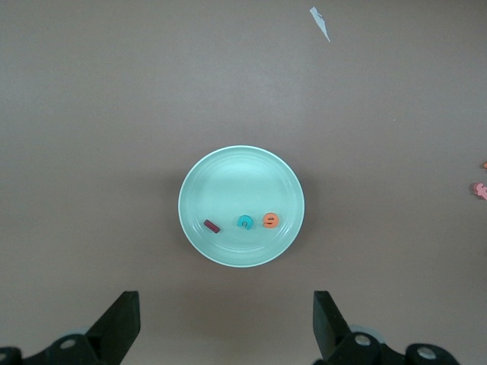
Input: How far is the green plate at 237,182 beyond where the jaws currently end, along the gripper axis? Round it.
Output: about 12 inches
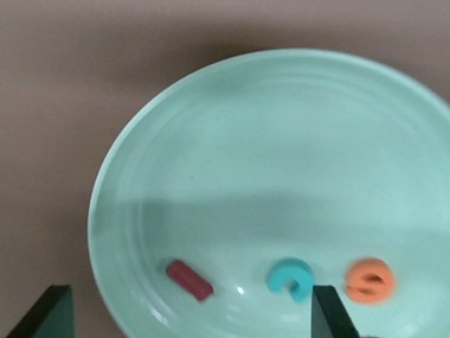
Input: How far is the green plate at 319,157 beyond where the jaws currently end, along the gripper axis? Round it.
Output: about 3 inches
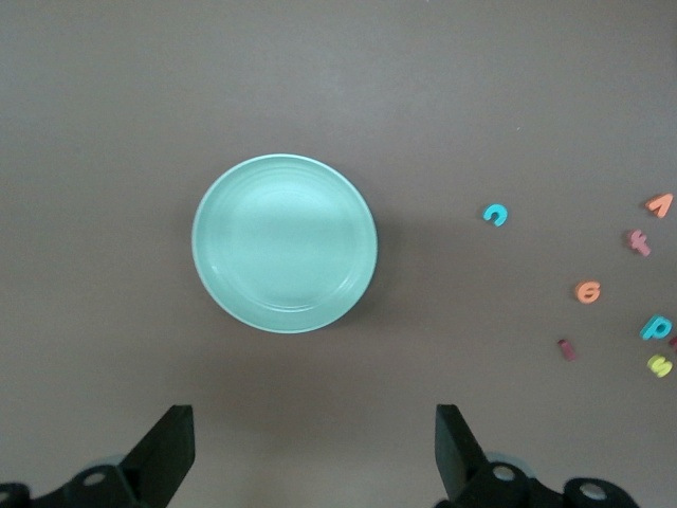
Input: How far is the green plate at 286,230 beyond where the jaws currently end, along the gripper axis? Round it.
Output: about 12 inches
